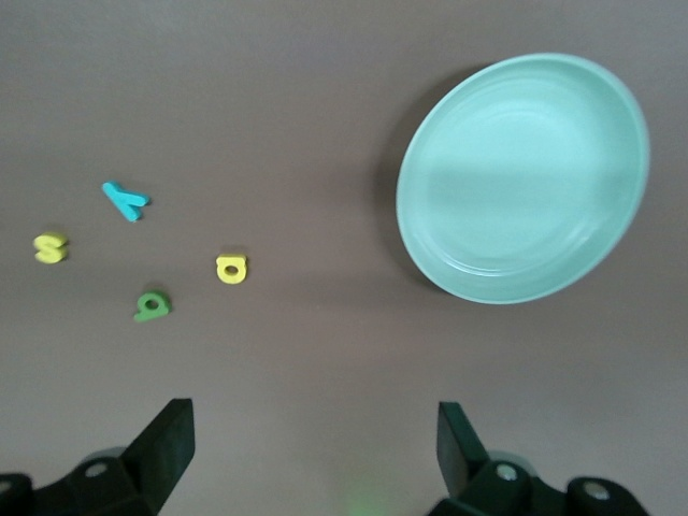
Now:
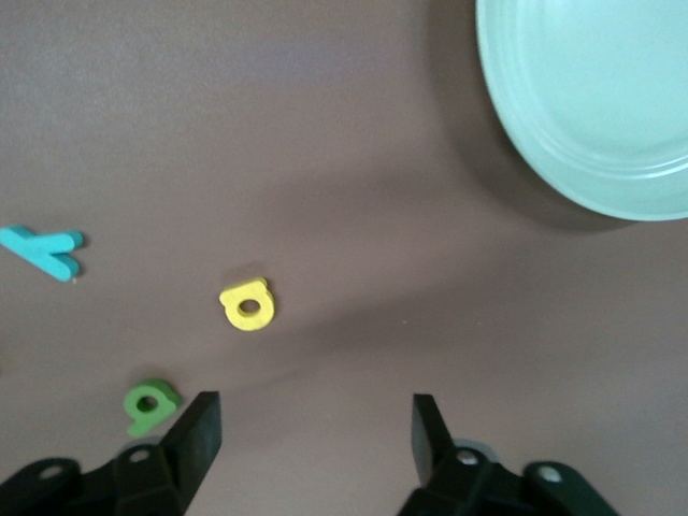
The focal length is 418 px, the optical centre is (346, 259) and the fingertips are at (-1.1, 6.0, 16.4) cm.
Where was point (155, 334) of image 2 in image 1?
[170, 267]
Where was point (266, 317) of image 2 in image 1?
[239, 278]
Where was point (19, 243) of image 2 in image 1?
[113, 193]
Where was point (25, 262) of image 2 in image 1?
[109, 202]
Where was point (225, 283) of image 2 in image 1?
[222, 251]
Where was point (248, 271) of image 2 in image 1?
[239, 248]
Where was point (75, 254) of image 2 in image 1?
[142, 208]
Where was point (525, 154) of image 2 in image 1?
[403, 235]
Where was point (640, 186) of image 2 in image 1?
[466, 276]
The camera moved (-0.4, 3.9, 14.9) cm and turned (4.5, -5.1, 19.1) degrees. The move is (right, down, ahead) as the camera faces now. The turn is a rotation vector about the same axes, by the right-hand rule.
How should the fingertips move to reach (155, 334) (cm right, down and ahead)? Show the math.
In image 1: (170, 267)
Lens distortion: small
Corrected for the turn = (170, 267) rotated by (-4.5, 5.1, -19.1) degrees = (227, 349)
Shift in x = 227 − 155 = 72 px
Pixels from centre = 227 − 346 = -119 px
Depth = (focal length × move right − pixels from centre × move ahead) ÷ shift = (418 × (-0.4) − (-119) × 14.9) ÷ 72 = (-167.2 − (-1773.1)) ÷ 72 = 1605.9 ÷ 72 = 22.3 cm
Right of the camera ≈ -10.3 cm
Down from the camera ≈ 4.0 cm
From the fingertips = (right, down, depth) − fingertips = (-10.3, 4.0, 22.3) − (-1.1, 6.0, 16.4) = (-9.2, -2.0, 5.9) cm
If I closed now, would that point be between the fingertips? no
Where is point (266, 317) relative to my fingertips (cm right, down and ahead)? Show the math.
In image 1: (239, 278)
Lens distortion: small
Corrected for the turn = (239, 278) rotated by (-4.5, 5.1, -19.1) degrees = (294, 338)
Shift in x = 294 − 266 = 28 px
Pixels from centre = 294 − 346 = -52 px
Depth = (focal length × move right − pixels from centre × move ahead) ÷ shift = (418 × (-0.4) − (-52) × 14.9) ÷ 28 = (-167.2 − (-774.8)) ÷ 28 = 607.6 ÷ 28 = 21.7 cm
Right of the camera = (x − centre x) × depth ÷ focal length = (266 − 346) × 21.7 ÷ 418 = -4.2 cm
Down from the camera = (y − centre y) × depth ÷ focal length = (317 − 259) × 21.7 ÷ 418 = 3.0 cm
From the fingertips = (right, down, depth) − fingertips = (-4.2, 3.0, 21.7) − (-1.1, 6.0, 16.4) = (-3.1, -3.0, 5.3) cm
If I closed now, would that point be between the fingertips? no
